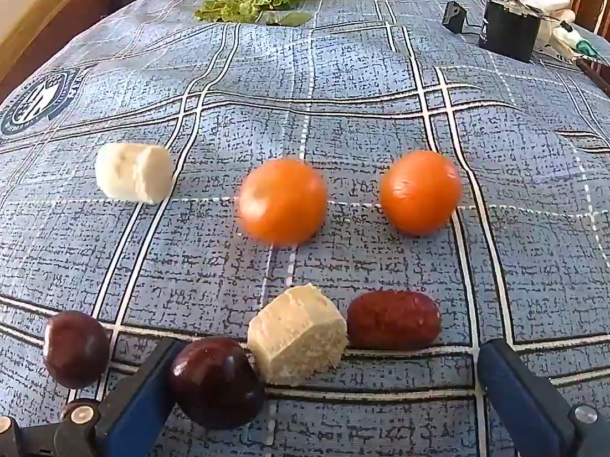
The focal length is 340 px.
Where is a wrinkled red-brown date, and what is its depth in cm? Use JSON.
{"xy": [394, 320], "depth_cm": 10.6}
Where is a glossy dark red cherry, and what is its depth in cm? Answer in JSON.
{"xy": [217, 384], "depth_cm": 8.4}
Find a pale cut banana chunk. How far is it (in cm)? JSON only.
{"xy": [297, 334], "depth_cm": 9.0}
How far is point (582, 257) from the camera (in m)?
0.135
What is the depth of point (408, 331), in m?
0.106
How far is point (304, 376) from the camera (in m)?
0.104
